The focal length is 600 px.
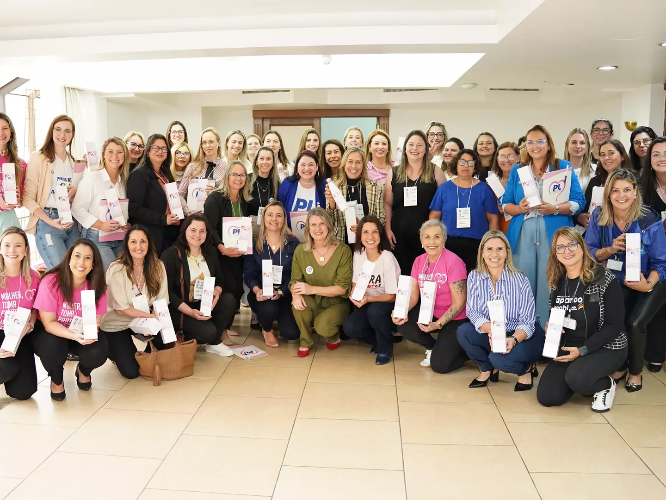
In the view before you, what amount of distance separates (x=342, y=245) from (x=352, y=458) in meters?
2.02

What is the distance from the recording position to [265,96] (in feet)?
31.9

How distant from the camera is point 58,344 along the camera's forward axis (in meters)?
3.71

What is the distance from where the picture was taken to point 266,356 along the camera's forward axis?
4.71m

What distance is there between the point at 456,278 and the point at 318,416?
4.69ft

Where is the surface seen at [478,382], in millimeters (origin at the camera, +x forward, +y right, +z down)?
(4101, 978, 891)

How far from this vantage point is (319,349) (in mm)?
4919

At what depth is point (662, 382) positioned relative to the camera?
14.0 feet

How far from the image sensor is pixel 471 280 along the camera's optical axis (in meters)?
4.08

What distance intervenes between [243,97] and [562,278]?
23.4 feet

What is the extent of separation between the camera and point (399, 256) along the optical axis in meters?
5.01

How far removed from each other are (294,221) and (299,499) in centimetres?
278

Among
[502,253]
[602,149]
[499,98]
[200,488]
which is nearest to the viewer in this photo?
[200,488]

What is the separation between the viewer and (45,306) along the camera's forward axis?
3644mm

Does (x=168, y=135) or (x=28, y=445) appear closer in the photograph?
(x=28, y=445)

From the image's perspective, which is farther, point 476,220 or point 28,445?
point 476,220

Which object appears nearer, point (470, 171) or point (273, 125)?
point (470, 171)

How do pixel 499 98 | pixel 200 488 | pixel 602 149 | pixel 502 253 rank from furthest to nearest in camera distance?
pixel 499 98, pixel 602 149, pixel 502 253, pixel 200 488

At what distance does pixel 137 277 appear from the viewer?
4.09 metres

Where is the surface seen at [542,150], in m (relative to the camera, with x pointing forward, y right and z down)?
(4.49, 1.54, -0.73)

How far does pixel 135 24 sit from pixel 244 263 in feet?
6.87

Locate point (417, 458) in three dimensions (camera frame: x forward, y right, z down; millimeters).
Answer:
(3074, 427, 1059)

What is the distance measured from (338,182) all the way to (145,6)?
1.95 m
